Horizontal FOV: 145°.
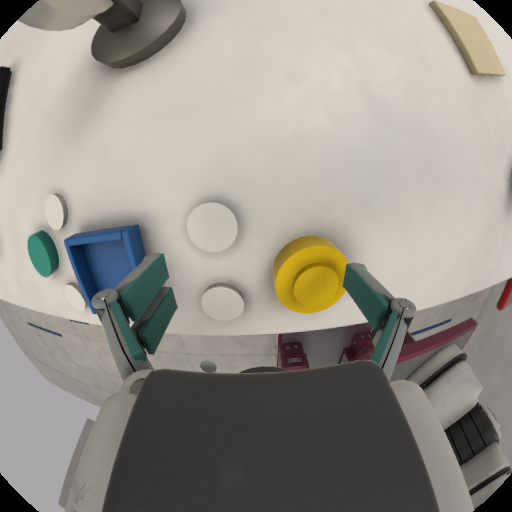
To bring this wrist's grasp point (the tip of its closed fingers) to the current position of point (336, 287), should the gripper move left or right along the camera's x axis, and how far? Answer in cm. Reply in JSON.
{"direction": "right", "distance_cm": 6.9}

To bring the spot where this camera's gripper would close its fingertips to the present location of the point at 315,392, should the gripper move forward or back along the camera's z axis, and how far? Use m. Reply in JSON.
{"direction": "back", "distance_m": 0.114}

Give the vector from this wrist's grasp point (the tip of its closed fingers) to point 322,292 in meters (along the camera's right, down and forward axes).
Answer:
(0.056, 0.016, 0.035)

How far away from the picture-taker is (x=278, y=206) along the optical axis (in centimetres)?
16.8

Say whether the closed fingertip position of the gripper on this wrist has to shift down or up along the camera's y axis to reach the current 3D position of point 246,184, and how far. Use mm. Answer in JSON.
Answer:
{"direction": "up", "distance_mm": 74}

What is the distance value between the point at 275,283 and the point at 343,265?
6.1cm

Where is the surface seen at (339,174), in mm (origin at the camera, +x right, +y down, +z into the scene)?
(73, -71, 156)

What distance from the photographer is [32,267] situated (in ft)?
0.610

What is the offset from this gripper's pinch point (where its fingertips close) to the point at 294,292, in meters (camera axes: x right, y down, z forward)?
(0.031, 0.015, 0.034)

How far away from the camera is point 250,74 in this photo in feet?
0.390

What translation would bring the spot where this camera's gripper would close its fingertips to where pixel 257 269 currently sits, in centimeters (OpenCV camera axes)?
(0.0, -0.3, 6.0)

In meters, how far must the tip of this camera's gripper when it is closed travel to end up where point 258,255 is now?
0.056

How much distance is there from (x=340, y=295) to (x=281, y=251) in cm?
7.0

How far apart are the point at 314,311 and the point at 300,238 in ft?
0.234

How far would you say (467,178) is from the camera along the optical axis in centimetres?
14.7

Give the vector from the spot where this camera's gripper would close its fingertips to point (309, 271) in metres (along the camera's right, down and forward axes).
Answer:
(0.042, -0.003, 0.026)

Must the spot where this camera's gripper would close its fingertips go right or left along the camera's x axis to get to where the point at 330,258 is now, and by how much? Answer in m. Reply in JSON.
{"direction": "right", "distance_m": 0.061}

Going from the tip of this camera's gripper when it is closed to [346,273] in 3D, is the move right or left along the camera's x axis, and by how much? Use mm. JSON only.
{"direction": "right", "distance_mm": 60}

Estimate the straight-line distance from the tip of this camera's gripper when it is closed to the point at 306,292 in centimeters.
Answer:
5.6

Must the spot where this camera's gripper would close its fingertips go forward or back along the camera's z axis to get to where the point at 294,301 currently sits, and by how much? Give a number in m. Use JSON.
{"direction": "forward", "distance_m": 0.046}
